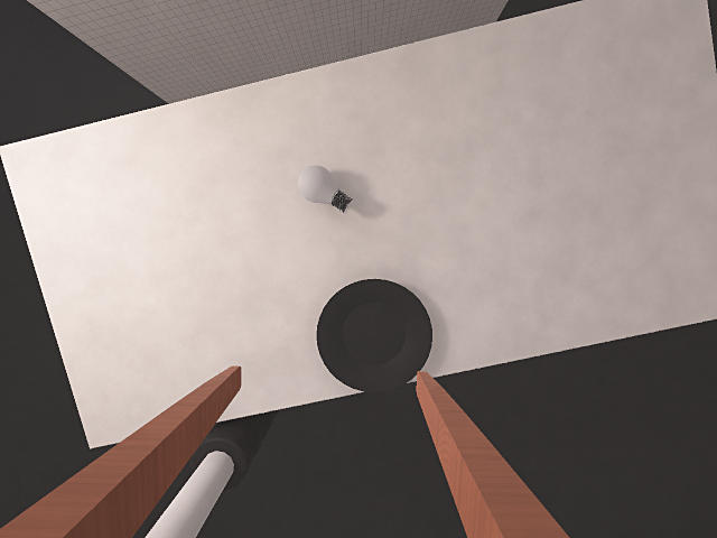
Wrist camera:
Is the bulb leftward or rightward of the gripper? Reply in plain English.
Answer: Measured against the claw, the bulb lies left.
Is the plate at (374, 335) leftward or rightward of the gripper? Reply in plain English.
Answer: Measured against the claw, the plate lies right.
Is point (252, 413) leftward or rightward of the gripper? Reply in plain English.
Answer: Measured against the claw, point (252, 413) lies left.
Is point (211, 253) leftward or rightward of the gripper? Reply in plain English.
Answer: Measured against the claw, point (211, 253) lies left.
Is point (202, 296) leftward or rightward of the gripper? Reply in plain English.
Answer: Measured against the claw, point (202, 296) lies left.
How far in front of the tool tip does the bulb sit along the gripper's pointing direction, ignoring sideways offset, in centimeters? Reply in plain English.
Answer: In the pointing direction, the distance still to close between the jaws and the bulb is 29.0 centimeters.
